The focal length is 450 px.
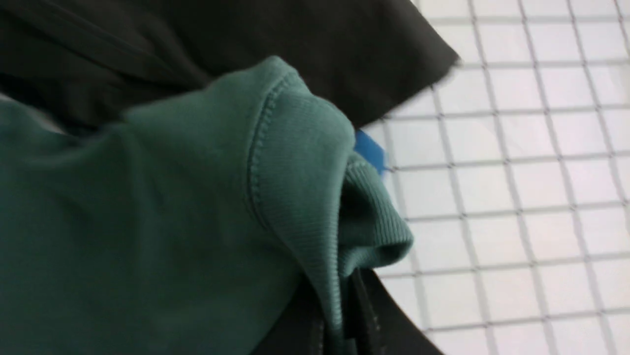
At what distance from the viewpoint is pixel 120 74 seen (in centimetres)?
26.3

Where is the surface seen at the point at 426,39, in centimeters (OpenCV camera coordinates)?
(6.3, -9.1, 27.8)

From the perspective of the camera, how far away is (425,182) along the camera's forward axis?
348 millimetres

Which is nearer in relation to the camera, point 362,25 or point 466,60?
point 362,25

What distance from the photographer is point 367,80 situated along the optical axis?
277 mm

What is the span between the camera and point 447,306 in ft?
1.094

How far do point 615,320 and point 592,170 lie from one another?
119 mm

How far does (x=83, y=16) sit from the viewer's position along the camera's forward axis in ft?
0.772

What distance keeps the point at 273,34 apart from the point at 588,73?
11.01 inches

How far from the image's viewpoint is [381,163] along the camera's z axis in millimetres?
327

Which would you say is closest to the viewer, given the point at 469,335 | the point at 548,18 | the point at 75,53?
the point at 75,53

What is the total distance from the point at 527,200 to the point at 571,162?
0.052 metres

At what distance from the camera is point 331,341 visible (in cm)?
9.5

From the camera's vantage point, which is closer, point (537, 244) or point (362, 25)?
point (362, 25)

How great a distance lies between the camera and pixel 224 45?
26.1 centimetres

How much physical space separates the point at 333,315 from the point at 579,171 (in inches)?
13.52

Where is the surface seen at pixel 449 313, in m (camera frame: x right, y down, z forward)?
(0.093, 0.095, 0.333)

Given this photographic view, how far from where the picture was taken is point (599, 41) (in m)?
0.388

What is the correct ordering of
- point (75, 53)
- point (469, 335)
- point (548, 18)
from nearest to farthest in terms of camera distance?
point (75, 53)
point (469, 335)
point (548, 18)

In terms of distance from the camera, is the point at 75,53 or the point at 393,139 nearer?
the point at 75,53

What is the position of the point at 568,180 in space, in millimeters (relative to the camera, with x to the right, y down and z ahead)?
(198, -4, 363)

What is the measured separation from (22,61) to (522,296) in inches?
14.73
